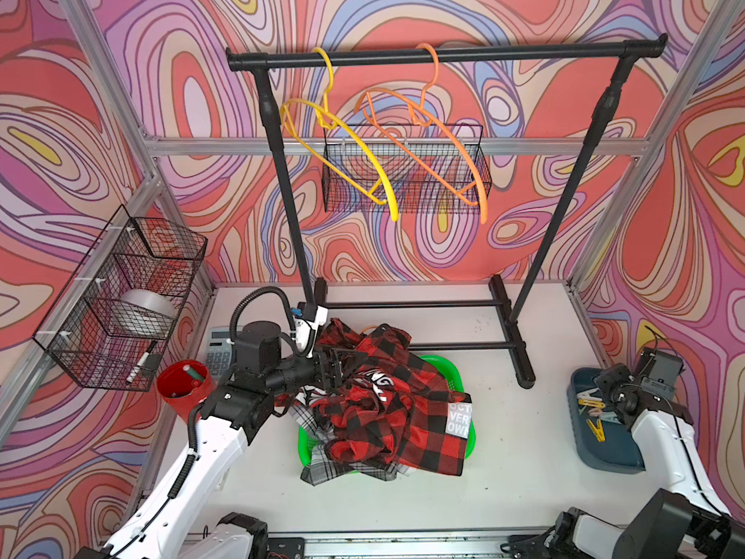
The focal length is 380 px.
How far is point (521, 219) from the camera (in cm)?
110.0
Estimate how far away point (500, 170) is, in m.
0.99
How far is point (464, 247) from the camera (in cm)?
117.1
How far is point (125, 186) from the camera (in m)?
0.86
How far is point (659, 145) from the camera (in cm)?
89.2
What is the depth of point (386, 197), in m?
0.61
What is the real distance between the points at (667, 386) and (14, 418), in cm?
101.0
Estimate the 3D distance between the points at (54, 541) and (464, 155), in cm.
94.8
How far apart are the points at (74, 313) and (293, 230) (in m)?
0.42
